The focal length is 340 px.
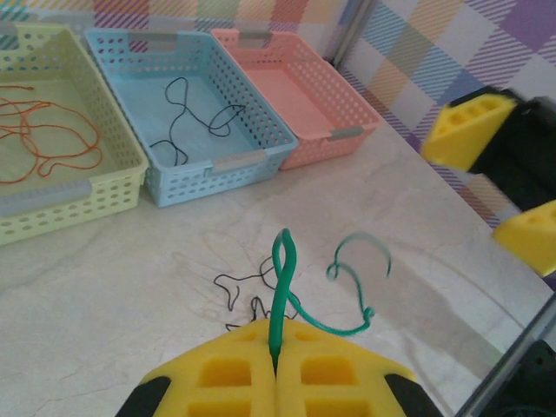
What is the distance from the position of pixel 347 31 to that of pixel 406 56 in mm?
172

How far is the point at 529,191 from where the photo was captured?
23.4 centimetres

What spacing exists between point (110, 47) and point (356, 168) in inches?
17.93

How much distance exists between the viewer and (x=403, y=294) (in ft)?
1.614

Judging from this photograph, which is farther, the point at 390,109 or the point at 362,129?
the point at 390,109

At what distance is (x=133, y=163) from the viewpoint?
401mm

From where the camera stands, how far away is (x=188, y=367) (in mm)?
67

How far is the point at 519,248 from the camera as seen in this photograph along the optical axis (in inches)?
6.99

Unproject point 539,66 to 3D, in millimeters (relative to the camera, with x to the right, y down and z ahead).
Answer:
(480, -258, 608)

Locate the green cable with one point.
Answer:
(280, 276)

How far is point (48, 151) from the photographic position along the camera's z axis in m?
0.435

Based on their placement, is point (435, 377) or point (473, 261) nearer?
point (435, 377)

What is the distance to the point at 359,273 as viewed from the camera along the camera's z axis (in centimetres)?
48.7

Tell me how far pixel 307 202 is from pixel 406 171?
0.271 metres

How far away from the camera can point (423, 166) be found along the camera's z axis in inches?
28.52

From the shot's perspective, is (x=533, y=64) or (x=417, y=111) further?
(x=417, y=111)

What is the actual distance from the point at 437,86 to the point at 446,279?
0.452 m

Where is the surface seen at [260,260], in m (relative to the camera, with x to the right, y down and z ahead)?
(-0.017, 0.066, 0.446)
